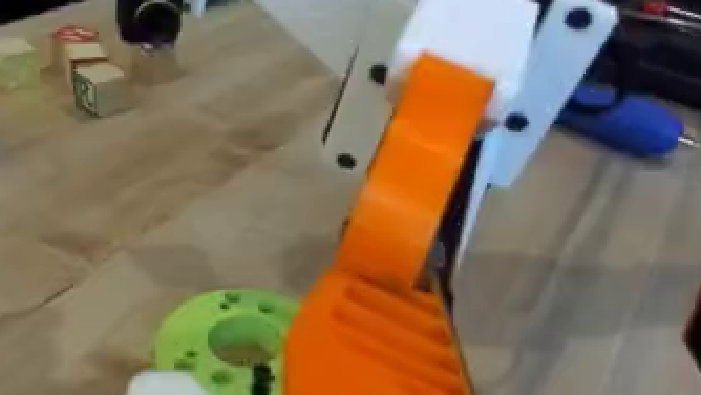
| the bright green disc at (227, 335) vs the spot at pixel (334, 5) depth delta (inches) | 4.5 |
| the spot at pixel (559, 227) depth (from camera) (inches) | 21.8 |
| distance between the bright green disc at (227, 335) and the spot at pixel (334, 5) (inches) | 7.5 |
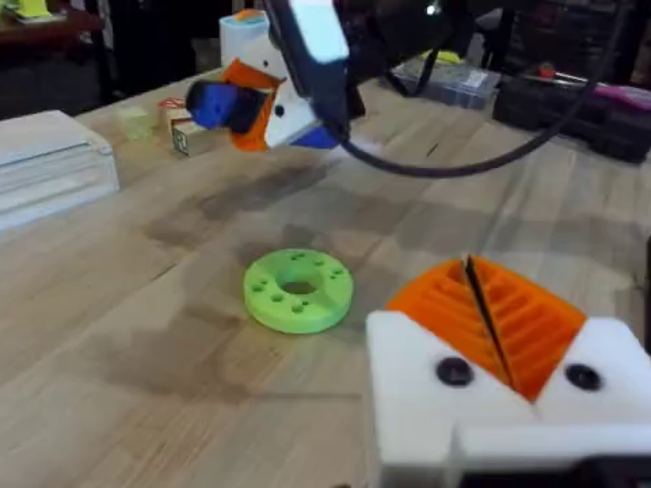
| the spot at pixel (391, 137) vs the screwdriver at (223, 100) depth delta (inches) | 11.1 |
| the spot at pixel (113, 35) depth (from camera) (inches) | 101.7 |
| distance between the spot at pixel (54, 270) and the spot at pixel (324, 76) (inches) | 11.7 |
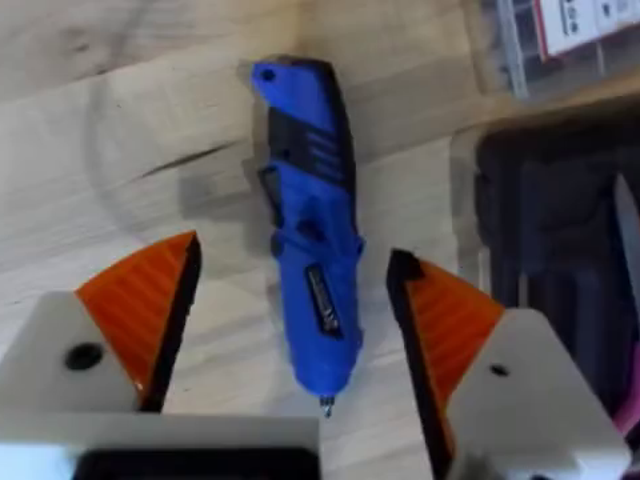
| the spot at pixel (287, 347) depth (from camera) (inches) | 13.3 |
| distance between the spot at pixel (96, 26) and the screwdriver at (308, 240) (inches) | 6.5 |
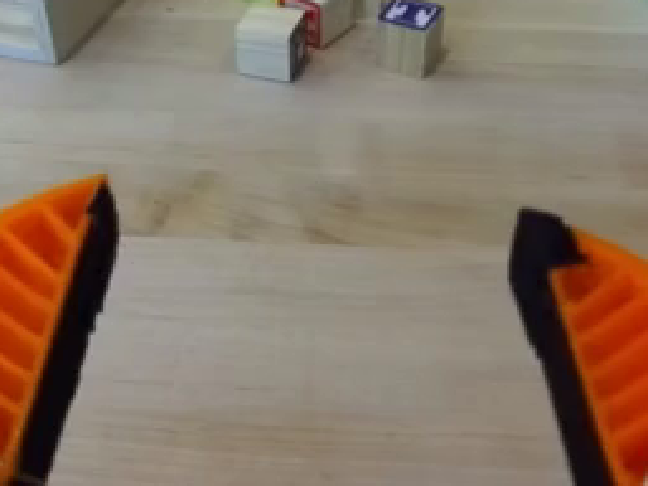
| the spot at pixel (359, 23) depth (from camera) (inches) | 20.9 |
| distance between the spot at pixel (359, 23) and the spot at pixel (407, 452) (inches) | 11.2 |
